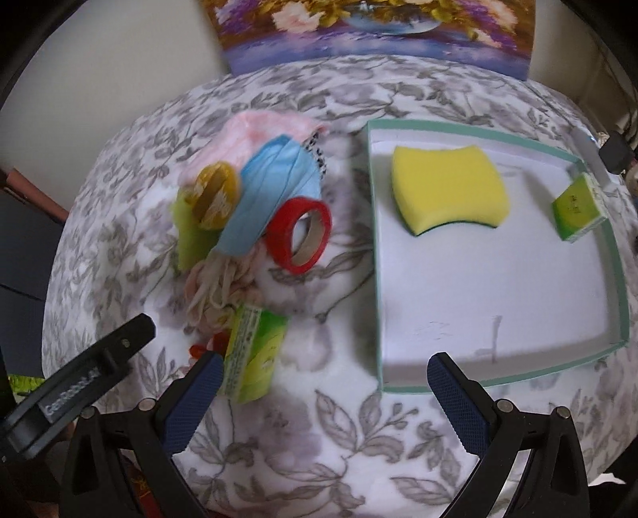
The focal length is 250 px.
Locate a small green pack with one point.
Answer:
(578, 208)

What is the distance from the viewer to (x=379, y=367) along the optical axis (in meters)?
0.140

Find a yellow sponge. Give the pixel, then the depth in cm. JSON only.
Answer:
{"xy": [449, 187], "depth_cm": 16.0}

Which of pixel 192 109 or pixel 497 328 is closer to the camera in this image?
pixel 497 328

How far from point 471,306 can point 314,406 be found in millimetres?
142

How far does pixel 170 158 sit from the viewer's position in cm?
28.6

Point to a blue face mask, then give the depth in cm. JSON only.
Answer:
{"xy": [274, 187], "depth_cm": 14.9}

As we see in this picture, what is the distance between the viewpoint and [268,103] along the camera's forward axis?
27.6cm

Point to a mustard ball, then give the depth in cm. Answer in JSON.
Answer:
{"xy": [216, 195], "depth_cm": 14.6}

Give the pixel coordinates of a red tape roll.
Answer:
[299,234]

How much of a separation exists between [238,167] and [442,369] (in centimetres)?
18.6

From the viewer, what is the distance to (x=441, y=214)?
0.162 m

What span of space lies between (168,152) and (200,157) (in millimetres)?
211

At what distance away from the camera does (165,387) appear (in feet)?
0.625

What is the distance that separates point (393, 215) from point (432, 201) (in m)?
0.040

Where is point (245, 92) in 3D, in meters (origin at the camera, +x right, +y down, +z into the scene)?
(-0.130, -0.313, 0.302)

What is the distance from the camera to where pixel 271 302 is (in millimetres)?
195

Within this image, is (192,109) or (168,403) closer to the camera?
(168,403)

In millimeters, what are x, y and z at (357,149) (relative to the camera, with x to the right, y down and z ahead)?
(35, -134, 222)

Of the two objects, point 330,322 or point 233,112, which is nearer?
point 330,322

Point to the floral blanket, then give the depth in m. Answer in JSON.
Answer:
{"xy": [319, 430], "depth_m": 0.160}

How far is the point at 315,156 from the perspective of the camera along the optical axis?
0.188 metres

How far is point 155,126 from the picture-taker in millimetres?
345
